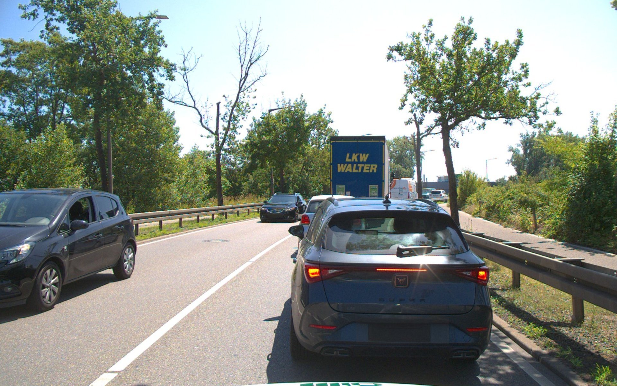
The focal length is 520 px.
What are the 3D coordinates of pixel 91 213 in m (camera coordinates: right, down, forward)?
(-3.99, 0.40, 9.30)

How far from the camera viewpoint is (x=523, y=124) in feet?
45.8

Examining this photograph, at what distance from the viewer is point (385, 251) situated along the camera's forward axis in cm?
401

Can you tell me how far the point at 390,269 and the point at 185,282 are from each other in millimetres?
5709

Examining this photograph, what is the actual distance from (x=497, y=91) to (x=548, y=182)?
6550 millimetres

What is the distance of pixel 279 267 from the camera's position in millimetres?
10691

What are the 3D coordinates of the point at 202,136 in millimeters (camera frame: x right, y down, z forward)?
(-5834, -2672, 27332)

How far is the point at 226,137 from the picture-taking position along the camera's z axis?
90.6 ft

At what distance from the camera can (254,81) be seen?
27.7 meters

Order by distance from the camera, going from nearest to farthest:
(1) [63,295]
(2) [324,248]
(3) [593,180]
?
(2) [324,248] → (1) [63,295] → (3) [593,180]

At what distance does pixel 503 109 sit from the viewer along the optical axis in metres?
14.2

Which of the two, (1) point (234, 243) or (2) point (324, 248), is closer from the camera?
(2) point (324, 248)

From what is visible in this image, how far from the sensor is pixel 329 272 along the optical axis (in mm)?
3982

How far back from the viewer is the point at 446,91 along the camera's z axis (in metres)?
14.3

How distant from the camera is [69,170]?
989 inches

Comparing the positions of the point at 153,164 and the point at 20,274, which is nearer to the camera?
the point at 20,274

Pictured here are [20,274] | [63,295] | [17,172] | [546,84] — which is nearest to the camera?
[20,274]

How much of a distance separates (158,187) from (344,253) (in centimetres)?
2936

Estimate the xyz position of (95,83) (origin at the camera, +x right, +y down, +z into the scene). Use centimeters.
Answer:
(-648, -300, 1541)

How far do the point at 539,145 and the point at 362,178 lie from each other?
7740 mm

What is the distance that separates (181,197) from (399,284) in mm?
30032

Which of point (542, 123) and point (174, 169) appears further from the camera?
point (174, 169)

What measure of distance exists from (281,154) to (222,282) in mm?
30852
